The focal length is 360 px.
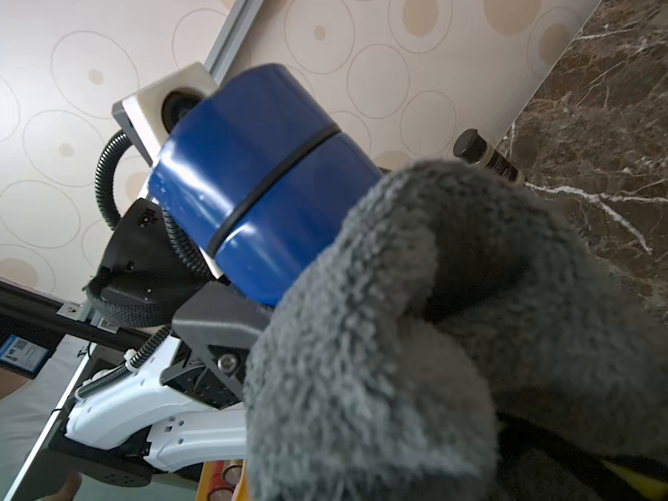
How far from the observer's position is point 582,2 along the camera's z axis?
54.5 cm

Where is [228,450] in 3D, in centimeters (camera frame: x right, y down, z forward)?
(-10.0, 17.9, 36.3)

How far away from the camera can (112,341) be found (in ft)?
2.167

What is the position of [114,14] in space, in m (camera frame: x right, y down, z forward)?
(-0.288, -0.291, 0.485)

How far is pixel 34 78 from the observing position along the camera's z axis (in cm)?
50.7

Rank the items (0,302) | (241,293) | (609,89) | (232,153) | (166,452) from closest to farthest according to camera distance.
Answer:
1. (232,153)
2. (241,293)
3. (166,452)
4. (609,89)
5. (0,302)

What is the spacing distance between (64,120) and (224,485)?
0.689 metres

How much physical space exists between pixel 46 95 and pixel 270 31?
1.038ft

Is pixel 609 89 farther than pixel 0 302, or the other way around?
pixel 0 302

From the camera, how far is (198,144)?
0.326ft

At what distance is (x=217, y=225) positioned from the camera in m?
0.104

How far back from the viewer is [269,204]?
10.0cm

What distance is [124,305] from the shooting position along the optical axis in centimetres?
21.5

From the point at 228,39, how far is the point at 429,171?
0.527 meters

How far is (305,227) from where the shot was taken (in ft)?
0.329

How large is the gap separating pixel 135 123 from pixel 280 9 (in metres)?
0.453

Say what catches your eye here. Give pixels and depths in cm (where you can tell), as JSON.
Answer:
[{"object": "thermos", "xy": [262, 182], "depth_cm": 9.9}, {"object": "cloth", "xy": [407, 360]}]

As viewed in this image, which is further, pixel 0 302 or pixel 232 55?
pixel 0 302
